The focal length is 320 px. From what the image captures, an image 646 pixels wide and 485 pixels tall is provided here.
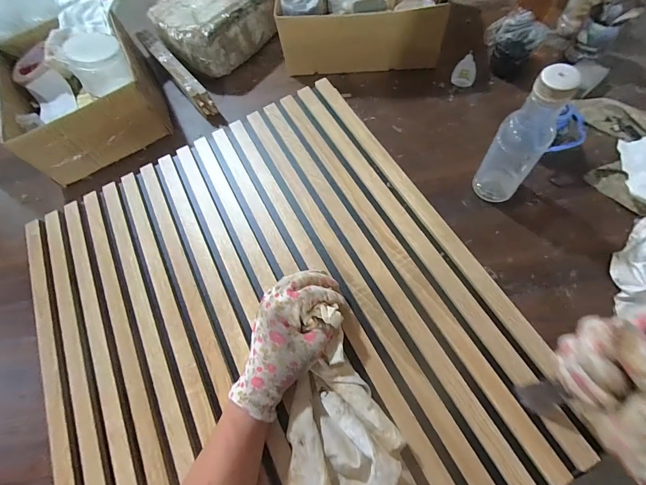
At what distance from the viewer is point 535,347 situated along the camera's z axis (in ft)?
1.076

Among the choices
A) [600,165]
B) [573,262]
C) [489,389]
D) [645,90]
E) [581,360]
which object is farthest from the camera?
[645,90]

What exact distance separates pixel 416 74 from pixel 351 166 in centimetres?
32.5

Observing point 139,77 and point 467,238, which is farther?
point 139,77

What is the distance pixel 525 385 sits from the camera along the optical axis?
31.7 centimetres

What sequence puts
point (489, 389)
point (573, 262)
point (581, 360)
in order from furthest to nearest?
1. point (573, 262)
2. point (489, 389)
3. point (581, 360)

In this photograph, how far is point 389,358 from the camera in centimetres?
34.9

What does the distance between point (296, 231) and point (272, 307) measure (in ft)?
0.432

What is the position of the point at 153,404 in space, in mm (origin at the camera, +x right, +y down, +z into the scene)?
(-188, 180, 356)

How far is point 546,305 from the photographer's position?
17.38 inches

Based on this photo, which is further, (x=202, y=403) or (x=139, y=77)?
(x=139, y=77)

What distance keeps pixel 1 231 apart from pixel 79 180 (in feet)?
0.605

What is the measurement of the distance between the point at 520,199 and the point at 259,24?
2.017ft

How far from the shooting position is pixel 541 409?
0.308 metres

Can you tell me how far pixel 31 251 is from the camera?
0.442m

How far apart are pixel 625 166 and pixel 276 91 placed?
62.1 cm

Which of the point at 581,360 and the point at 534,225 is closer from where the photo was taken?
the point at 581,360

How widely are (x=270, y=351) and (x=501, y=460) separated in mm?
237

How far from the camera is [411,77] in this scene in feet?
2.081

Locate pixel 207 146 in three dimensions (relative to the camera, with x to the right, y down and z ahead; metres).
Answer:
(-0.178, -0.148, 0.494)

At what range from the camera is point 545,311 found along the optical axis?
43.6 cm

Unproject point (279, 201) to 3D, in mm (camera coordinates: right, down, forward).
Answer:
(-61, -56, 443)

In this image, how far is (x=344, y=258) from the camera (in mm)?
396
